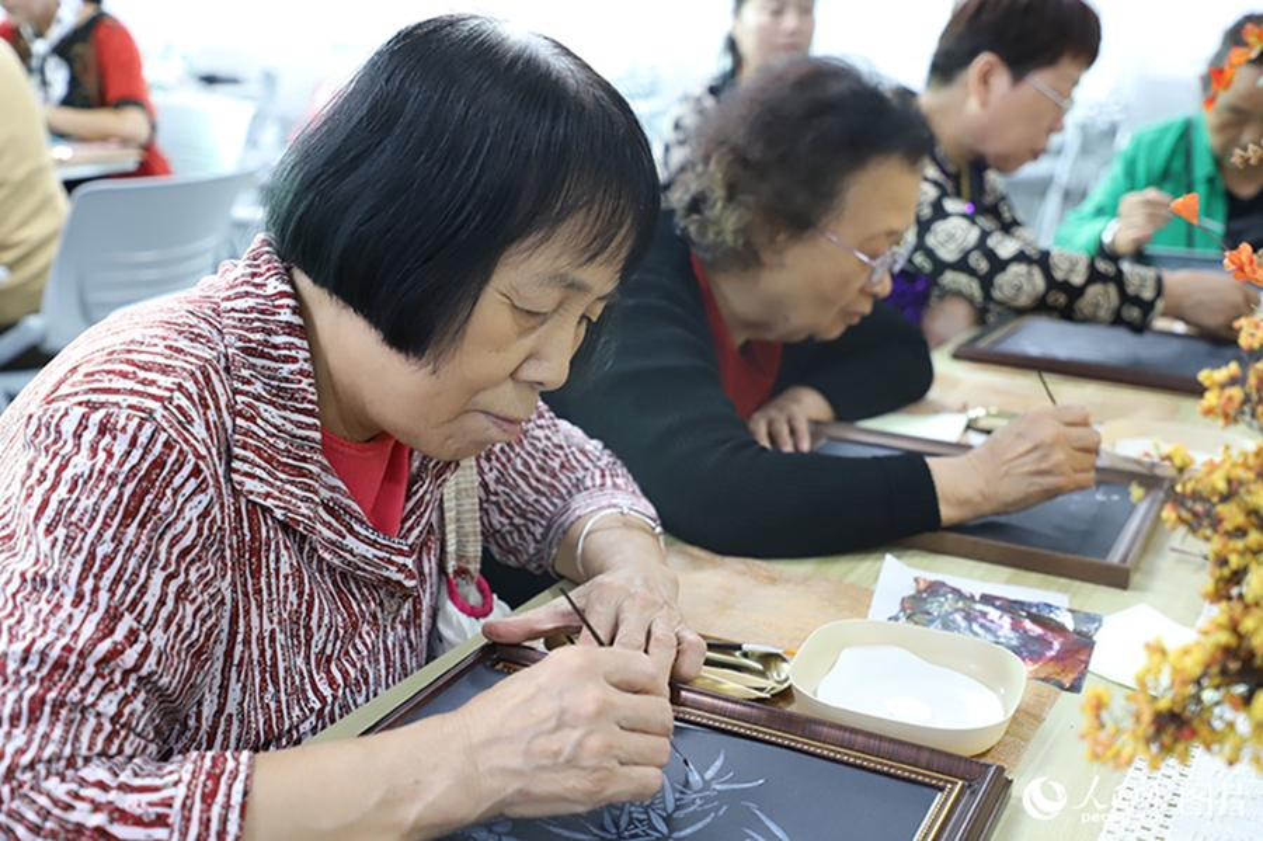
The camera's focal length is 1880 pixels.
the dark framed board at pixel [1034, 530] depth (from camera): 136 cm
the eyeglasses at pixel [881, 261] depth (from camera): 151 cm
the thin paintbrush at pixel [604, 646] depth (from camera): 108 cm
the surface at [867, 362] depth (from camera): 166 cm
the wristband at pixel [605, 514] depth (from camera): 125 cm
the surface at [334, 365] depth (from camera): 105 cm
